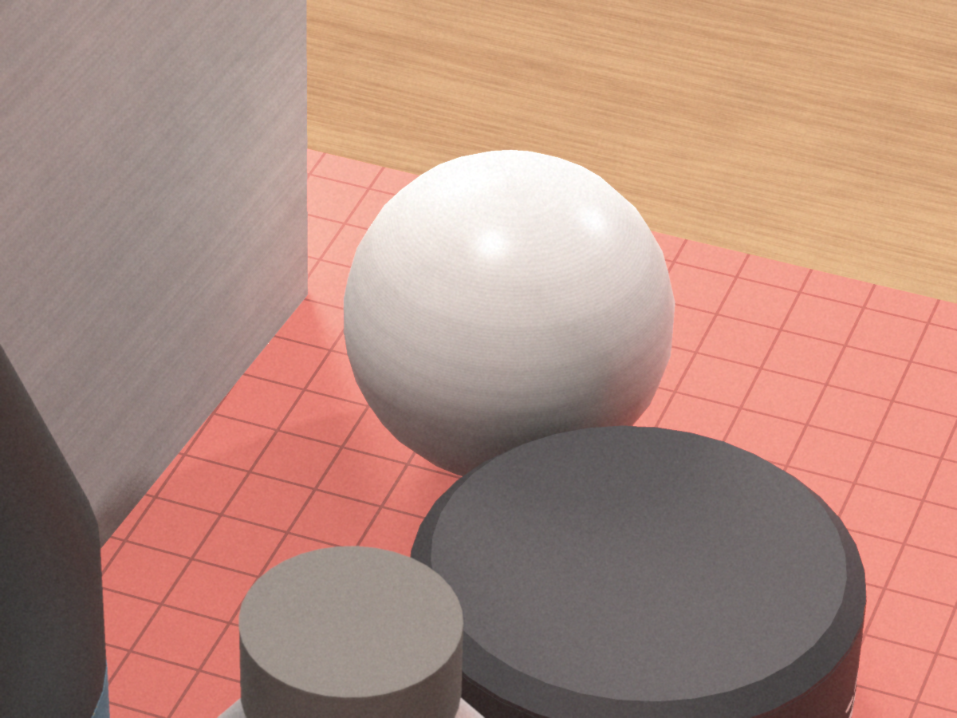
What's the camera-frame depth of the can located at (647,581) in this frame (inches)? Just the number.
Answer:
26.6
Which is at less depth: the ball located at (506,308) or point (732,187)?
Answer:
ball located at (506,308)
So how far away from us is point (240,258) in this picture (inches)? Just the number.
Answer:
29.8
